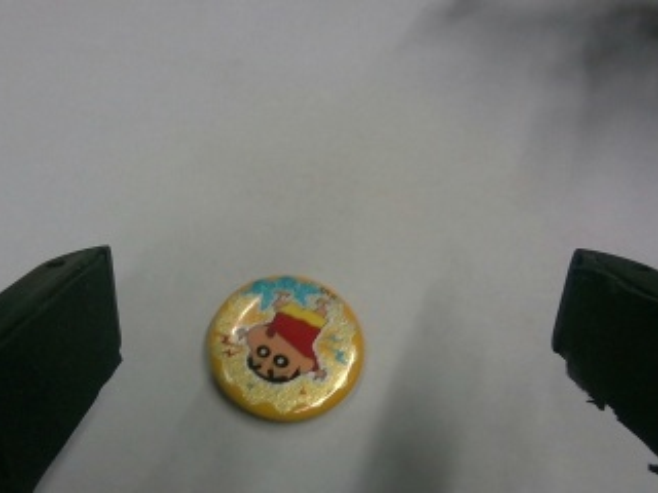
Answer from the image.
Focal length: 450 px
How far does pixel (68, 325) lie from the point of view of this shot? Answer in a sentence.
Pixel (68, 325) lies at roughly 7.1cm from the camera.
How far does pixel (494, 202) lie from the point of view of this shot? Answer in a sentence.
Pixel (494, 202) lies at roughly 17.7cm from the camera.
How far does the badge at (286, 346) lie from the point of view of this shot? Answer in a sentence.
The badge at (286, 346) lies at roughly 12.6cm from the camera.
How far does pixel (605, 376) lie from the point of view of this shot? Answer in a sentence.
Pixel (605, 376) lies at roughly 8.0cm from the camera.
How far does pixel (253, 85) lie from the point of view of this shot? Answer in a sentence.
Pixel (253, 85) lies at roughly 20.1cm from the camera.
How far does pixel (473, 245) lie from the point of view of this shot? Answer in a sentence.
Pixel (473, 245) lies at roughly 16.4cm from the camera.
